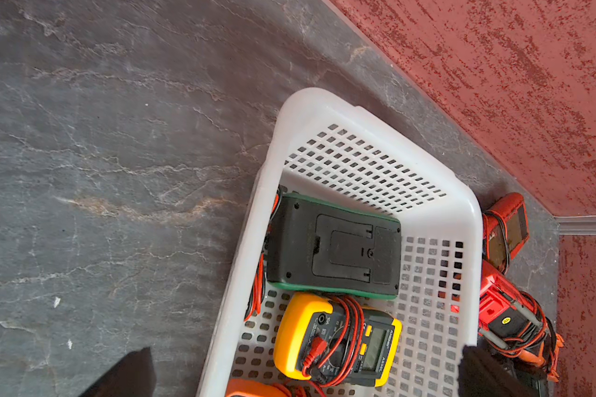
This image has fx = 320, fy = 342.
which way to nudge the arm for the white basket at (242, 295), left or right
left
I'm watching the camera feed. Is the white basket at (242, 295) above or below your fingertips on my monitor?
above
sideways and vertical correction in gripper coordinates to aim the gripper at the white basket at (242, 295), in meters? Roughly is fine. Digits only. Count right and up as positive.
-0.03, -0.05
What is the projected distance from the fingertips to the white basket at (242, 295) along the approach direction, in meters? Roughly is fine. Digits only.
0.07
